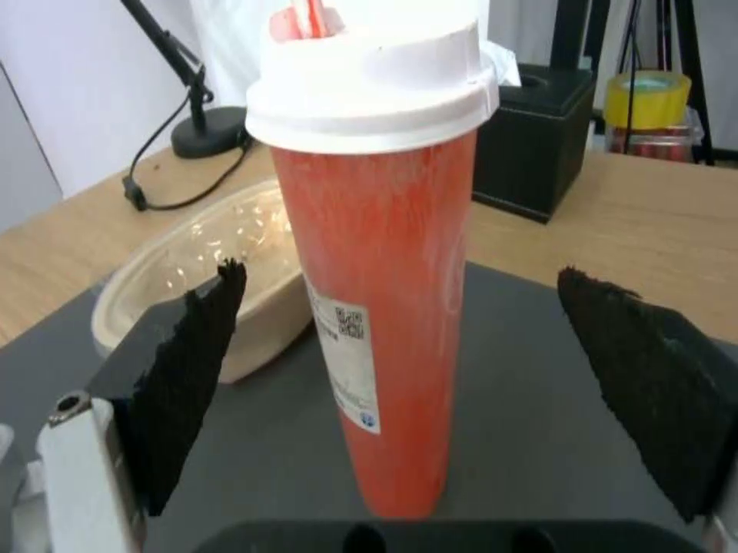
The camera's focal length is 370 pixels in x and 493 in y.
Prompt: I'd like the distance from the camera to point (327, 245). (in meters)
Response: 0.122 m

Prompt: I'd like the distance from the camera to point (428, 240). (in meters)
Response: 0.121 m

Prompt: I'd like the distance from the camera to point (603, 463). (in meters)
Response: 0.220 m

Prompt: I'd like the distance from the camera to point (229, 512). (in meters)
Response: 0.226 m

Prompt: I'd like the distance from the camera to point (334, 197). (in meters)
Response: 0.112 m

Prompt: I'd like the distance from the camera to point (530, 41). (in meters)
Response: 0.642 m

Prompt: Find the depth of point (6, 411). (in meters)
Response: 0.301 m

